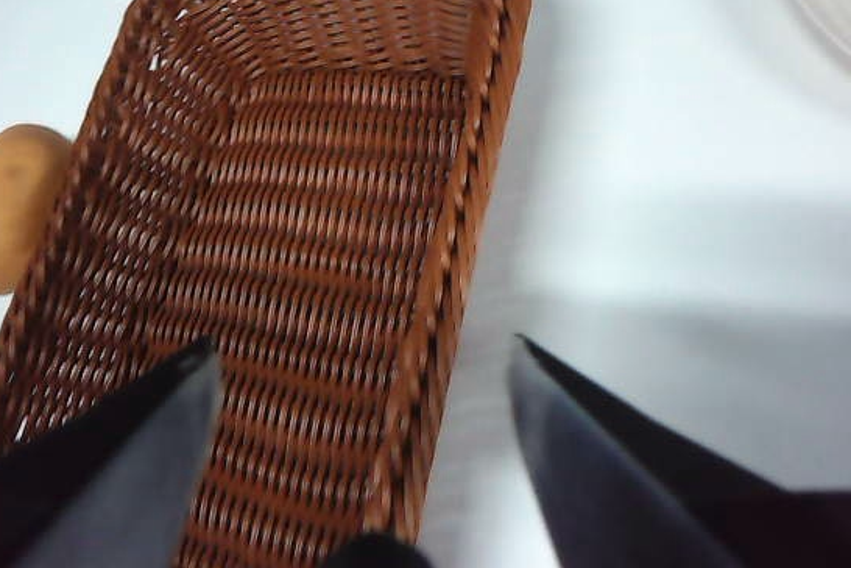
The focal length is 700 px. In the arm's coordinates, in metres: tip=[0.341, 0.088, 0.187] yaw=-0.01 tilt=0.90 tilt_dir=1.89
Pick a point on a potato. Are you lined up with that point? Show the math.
Potato: pixel (11, 181)
Spot straight below the gripper: (525, 484)
Offset right in the picture: about -0.230 m
Offset up in the picture: about 0.140 m
Picture right, in the arm's axes = (cos(yaw), sin(yaw)) = (cos(-0.01), sin(-0.01)) = (1.000, -0.010)
Picture up, in the arm's axes = (-sin(yaw), cos(yaw)) = (0.010, 1.000)
Move = offset right * picture right + offset up * picture up = -0.230 * (1.000, -0.010) + 0.140 * (0.010, 1.000) = (-0.229, 0.142) m
Target = tip + move = (0.341, 0.088) + (-0.229, 0.142) = (0.112, 0.230) m
Distance to move = sqrt((-0.229)^2 + 0.142^2) = 0.269 m
Lined up (within 0.02 m)? 0.269 >= 0.02, so no
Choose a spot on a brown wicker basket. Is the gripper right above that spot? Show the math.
Brown wicker basket: pixel (287, 142)
Spot straight below the gripper: (525, 484)
Offset right in the picture: about -0.099 m
Offset up in the picture: about 0.156 m
Picture right, in the arm's axes = (cos(yaw), sin(yaw)) = (cos(-0.01), sin(-0.01)) = (1.000, -0.010)
Picture up, in the arm's axes = (-sin(yaw), cos(yaw)) = (0.010, 1.000)
Move = offset right * picture right + offset up * picture up = -0.099 * (1.000, -0.010) + 0.156 * (0.010, 1.000) = (-0.097, 0.157) m
Target = tip + move = (0.341, 0.088) + (-0.097, 0.157) = (0.244, 0.245) m
Distance to move = sqrt((-0.097)^2 + 0.157^2) = 0.185 m
Lined up (within 0.02 m)? 0.185 >= 0.02, so no
